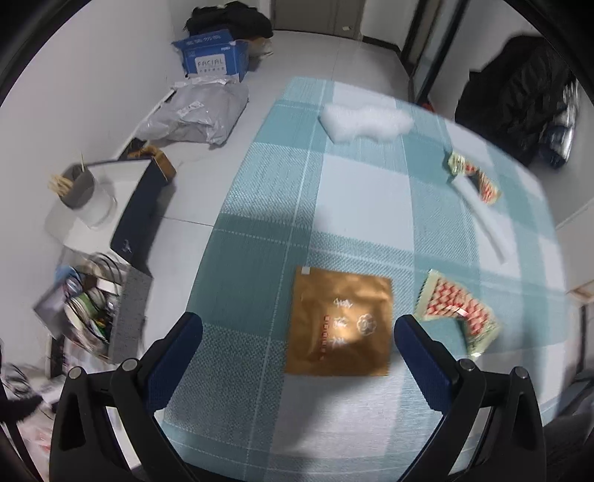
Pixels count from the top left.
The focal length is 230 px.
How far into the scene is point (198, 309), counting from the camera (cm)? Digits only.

12.3

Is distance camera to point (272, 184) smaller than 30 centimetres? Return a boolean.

True

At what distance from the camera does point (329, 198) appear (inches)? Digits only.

6.1

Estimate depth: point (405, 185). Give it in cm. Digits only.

16.6

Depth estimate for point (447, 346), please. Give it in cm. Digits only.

12.4

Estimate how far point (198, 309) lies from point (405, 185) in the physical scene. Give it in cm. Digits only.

17.7

